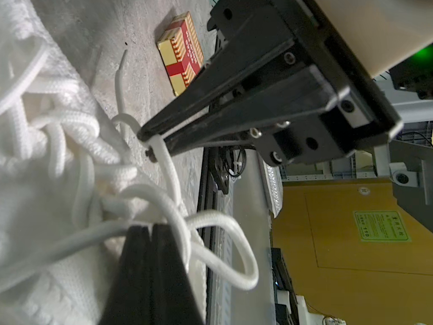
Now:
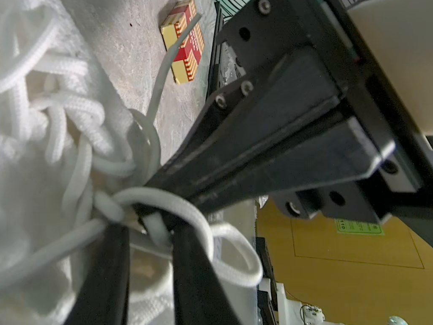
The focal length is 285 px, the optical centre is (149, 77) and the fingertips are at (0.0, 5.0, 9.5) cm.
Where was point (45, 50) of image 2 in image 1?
[37, 72]
